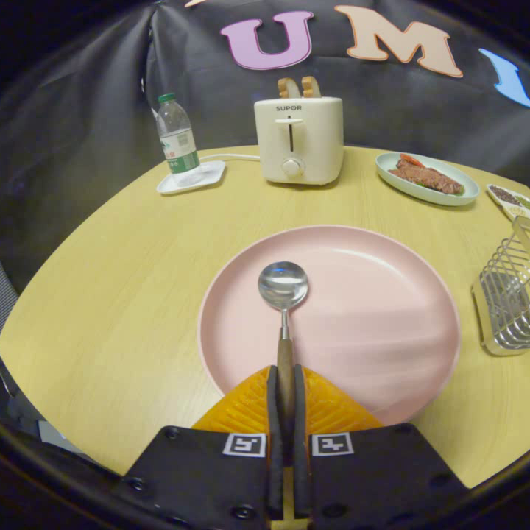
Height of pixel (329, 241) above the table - 18 millimetres
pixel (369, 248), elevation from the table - 18 millimetres
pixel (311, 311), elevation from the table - 0 millimetres
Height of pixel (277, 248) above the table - 18 millimetres
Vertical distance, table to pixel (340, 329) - 0 millimetres
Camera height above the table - 182 millimetres
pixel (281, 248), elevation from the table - 17 millimetres
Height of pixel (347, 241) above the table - 20 millimetres
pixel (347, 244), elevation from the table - 16 millimetres
